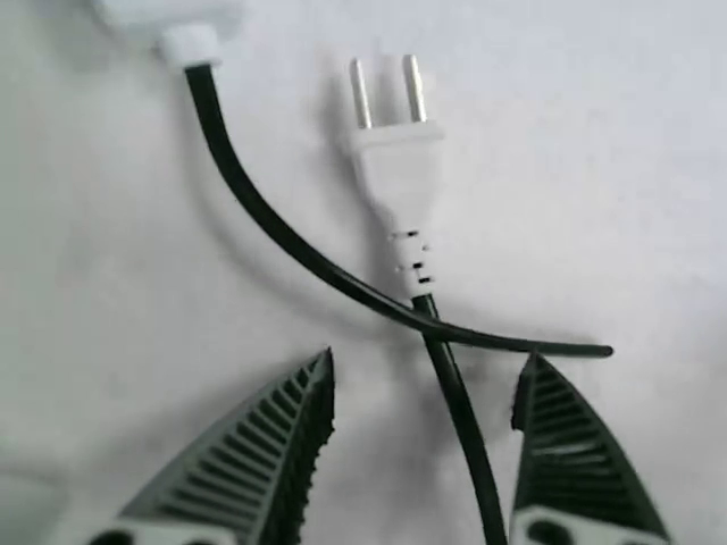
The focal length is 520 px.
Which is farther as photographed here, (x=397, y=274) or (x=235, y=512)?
(x=397, y=274)

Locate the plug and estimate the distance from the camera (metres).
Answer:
[398, 158], 0.122 metres

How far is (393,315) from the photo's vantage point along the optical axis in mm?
122

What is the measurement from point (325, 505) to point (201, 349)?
0.167 feet

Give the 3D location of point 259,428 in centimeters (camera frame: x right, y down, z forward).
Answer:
(-1.8, 3.1, 9.8)

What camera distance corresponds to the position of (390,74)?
0.125 m

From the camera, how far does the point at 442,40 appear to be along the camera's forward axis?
0.127m

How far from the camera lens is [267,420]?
9.9cm

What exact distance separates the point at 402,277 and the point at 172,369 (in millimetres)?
59

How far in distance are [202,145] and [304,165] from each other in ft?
0.078

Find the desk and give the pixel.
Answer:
(615, 169)

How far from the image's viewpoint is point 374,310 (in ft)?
0.401

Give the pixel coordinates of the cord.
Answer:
[469,442]

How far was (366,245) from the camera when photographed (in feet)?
0.427

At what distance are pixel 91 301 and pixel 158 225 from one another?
0.023m

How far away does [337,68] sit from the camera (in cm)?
12.3

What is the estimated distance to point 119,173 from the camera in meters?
0.114

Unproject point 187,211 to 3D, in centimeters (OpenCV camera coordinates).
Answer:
(-3.7, -1.2, 11.7)
